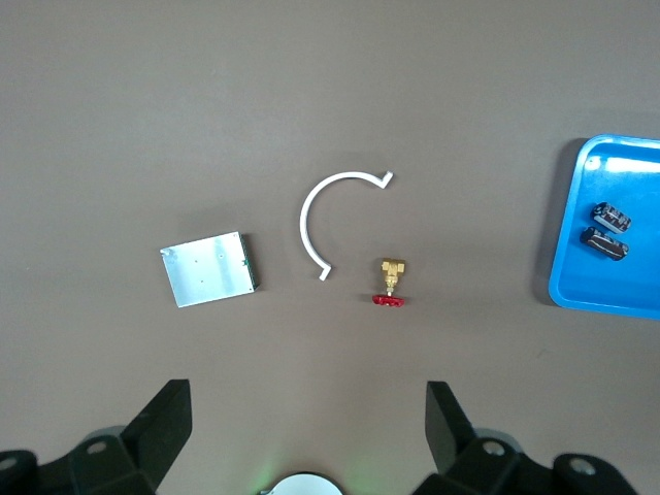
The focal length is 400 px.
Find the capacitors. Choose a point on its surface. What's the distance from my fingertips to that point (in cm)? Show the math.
Where the fingertips would meet: at (308, 403), depth ≈ 16.4 cm
Capacitors: at (613, 217), depth ≈ 59.1 cm
Forward = object depth − fingertip depth = 59.1 − 16.4 = 42.7 cm
Right of the fingertips ≈ 42.8 cm
Down from the fingertips ≈ -11.4 cm
Straight-line distance = √(forward² + right² + down²) = √(42.7² + 42.8² + (-11.4)²) = 61.5 cm
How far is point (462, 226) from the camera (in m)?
0.63
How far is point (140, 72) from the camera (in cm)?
61.6
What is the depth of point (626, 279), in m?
0.63
